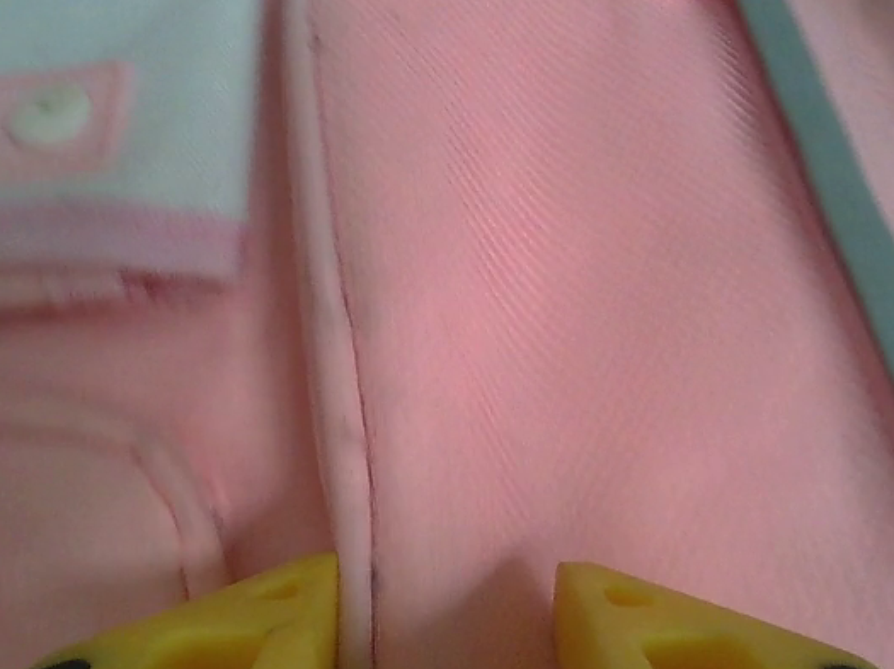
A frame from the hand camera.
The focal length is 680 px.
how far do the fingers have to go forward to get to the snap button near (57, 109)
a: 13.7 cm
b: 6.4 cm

b

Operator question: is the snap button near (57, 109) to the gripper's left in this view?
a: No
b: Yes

b

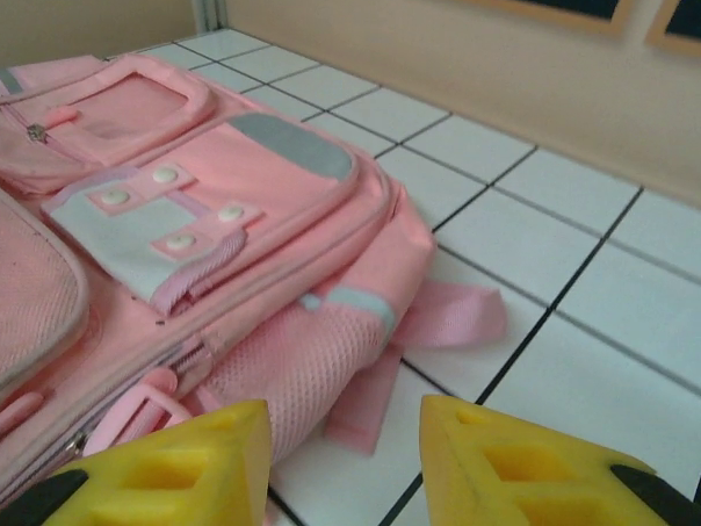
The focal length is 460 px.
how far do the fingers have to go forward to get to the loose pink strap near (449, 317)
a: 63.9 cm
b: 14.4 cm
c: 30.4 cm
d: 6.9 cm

b

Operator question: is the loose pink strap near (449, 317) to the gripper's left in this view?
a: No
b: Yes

a

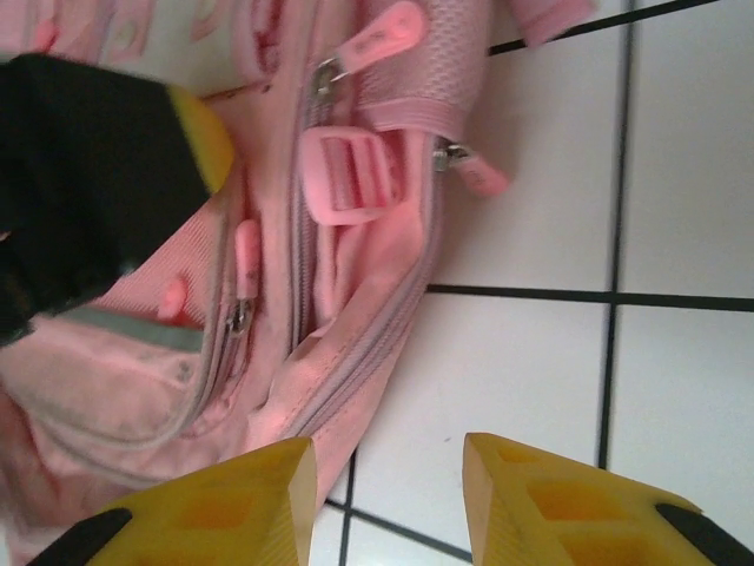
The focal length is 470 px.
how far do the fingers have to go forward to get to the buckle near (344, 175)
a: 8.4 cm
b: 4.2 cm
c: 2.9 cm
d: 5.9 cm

a

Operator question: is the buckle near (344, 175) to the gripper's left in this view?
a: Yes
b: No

a

